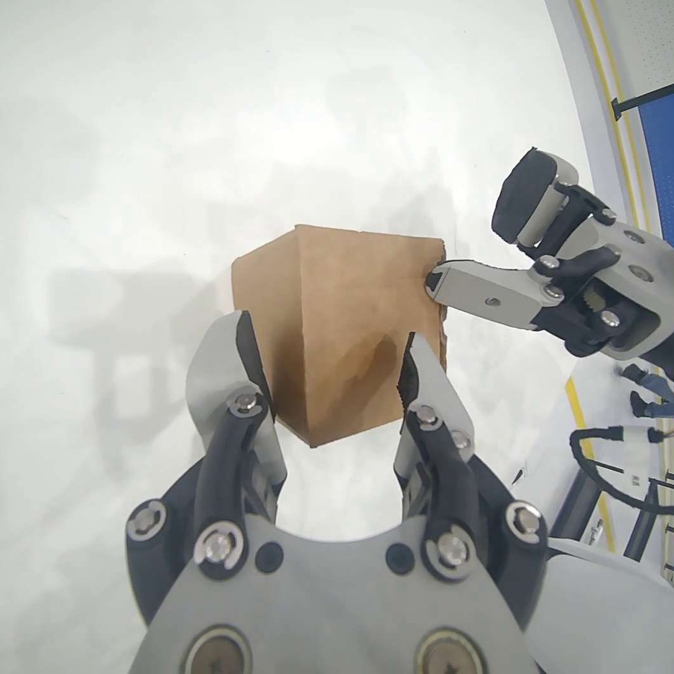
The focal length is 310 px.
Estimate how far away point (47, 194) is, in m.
0.121
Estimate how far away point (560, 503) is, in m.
1.871
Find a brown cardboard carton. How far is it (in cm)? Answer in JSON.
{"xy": [334, 302], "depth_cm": 11.4}
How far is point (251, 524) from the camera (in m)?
0.063
